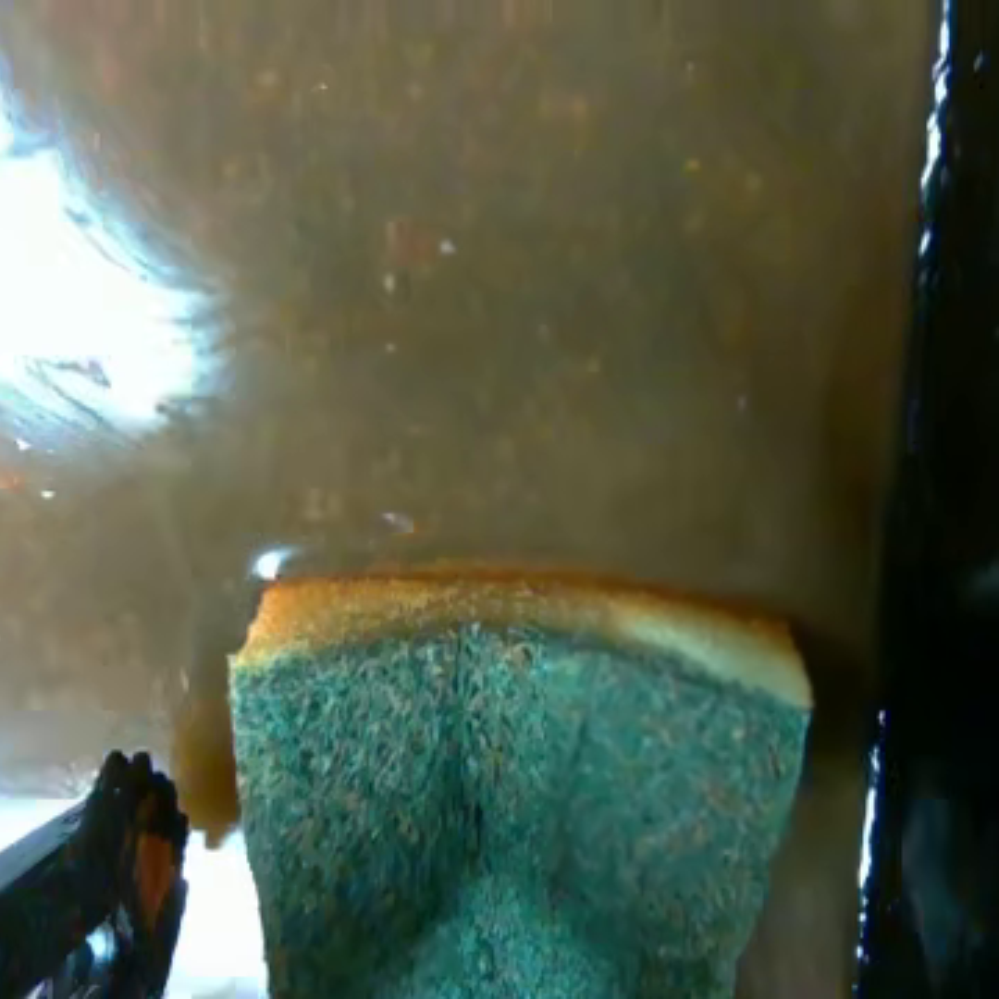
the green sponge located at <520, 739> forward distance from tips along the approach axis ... 0.9 centimetres
